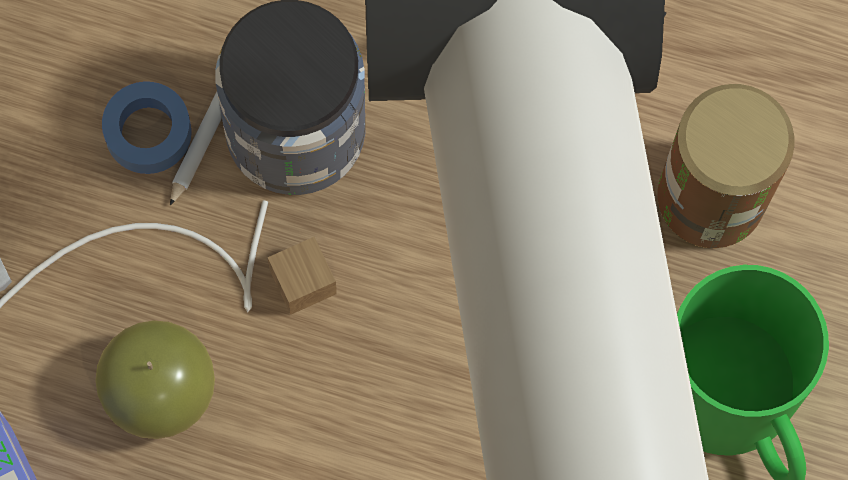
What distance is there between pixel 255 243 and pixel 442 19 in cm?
57.1

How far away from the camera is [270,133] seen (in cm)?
148.1

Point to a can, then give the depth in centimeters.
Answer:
(725,165), 147.1 centimeters

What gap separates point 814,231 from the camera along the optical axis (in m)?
1.589

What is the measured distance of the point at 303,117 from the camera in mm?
1473

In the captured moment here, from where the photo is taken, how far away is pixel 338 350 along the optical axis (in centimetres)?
156.5

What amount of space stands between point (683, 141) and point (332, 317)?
0.801 feet

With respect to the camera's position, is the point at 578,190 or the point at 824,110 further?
the point at 824,110

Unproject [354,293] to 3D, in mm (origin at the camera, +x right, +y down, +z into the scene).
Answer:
(-42, 32, 1574)

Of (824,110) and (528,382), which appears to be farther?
(824,110)

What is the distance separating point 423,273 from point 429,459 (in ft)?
0.373

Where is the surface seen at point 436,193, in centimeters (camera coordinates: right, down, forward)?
(0.8, -2.8, 159.2)

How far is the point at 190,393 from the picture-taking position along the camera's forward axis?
1501mm

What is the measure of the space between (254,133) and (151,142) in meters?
0.129

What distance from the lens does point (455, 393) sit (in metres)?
1.559

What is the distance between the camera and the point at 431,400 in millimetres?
1558

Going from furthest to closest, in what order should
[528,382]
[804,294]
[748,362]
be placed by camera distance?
[748,362], [804,294], [528,382]

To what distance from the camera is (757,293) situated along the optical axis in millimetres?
1508
